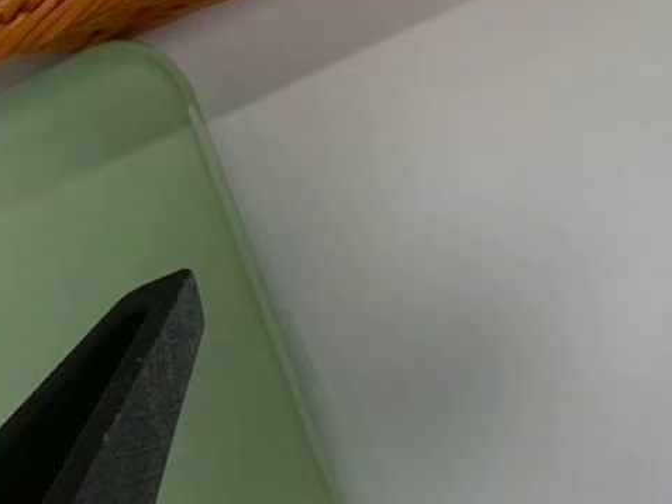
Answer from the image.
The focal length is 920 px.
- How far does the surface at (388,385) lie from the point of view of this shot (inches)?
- 13 in
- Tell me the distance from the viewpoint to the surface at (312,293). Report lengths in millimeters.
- 356 mm
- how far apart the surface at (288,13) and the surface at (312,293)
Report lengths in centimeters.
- 11 cm
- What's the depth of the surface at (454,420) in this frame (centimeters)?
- 33 cm
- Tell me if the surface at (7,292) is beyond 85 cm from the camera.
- no
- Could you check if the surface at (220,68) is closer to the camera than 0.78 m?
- yes
